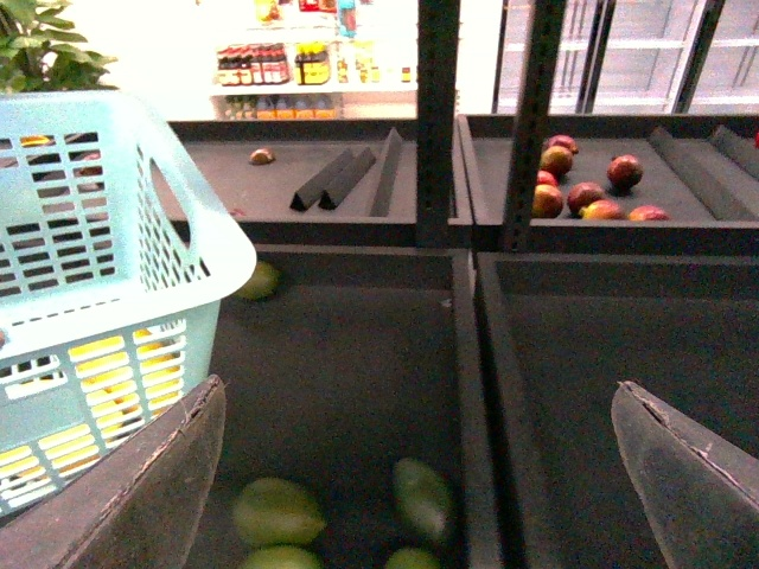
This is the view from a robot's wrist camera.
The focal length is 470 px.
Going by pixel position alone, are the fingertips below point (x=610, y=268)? yes
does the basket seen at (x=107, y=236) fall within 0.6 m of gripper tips yes
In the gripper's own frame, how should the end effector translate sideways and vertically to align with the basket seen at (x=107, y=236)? left by 0.269 m; down by 0.110 m
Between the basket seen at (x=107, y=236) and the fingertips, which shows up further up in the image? the basket seen at (x=107, y=236)
